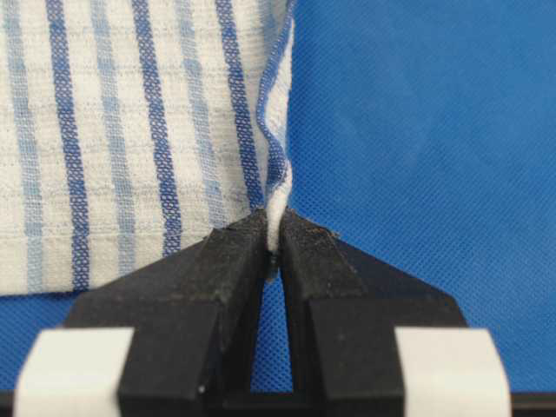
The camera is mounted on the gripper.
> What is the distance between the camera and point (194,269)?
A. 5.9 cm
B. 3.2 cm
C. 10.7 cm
C. 10.7 cm
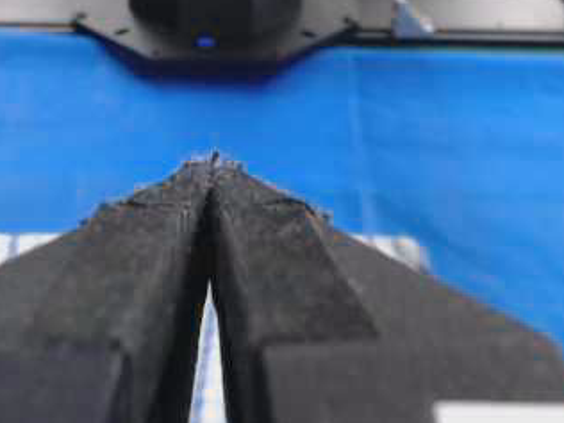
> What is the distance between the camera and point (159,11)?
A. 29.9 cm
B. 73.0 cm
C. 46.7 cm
B. 73.0 cm
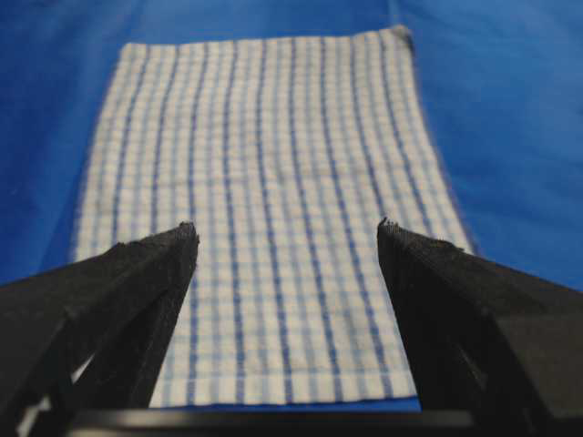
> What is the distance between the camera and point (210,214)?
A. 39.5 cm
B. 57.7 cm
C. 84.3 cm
A. 39.5 cm
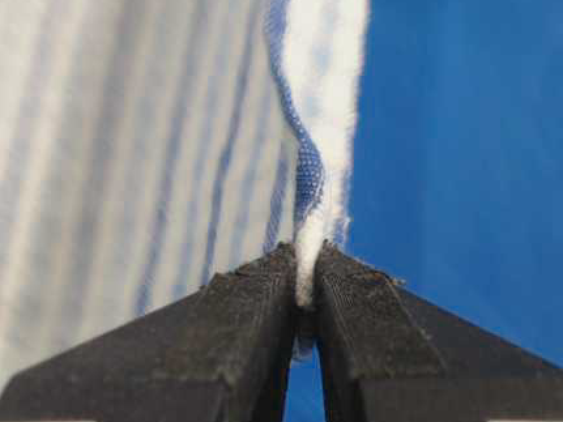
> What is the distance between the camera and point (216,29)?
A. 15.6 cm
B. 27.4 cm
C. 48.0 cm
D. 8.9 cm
B. 27.4 cm
